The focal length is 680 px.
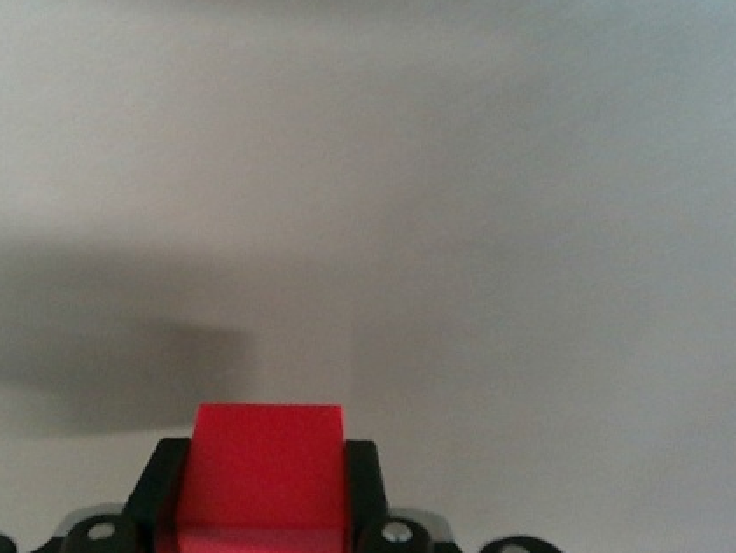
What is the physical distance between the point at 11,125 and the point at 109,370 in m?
0.071

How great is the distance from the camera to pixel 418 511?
0.775ft

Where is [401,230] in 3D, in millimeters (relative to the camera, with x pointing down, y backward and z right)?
(-12, -175, 8)

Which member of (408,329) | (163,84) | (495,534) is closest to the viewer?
(163,84)

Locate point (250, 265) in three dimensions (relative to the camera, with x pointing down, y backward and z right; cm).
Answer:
(-0.3, -17.1, -3.0)

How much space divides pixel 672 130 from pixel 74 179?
146 millimetres

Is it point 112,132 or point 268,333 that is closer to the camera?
point 112,132

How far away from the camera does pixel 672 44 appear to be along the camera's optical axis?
0.162 m

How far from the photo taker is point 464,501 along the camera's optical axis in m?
0.239

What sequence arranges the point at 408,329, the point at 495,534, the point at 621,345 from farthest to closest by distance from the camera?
the point at 495,534 → the point at 621,345 → the point at 408,329

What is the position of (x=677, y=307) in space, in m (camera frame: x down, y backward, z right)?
(0.009, -0.209, 0.091)

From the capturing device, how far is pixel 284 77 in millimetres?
147

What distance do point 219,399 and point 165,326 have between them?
30mm

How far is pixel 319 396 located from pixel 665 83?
123 millimetres

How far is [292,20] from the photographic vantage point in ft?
0.462

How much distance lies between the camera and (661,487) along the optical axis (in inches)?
10.12

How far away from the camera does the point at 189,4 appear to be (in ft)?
0.441

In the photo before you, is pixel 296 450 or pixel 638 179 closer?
pixel 296 450

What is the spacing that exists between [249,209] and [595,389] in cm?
12.7

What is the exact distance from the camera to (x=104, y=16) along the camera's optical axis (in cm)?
13.2

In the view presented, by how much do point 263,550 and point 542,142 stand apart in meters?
0.113

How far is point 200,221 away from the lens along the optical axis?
16.2cm

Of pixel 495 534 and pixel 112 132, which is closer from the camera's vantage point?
pixel 112 132
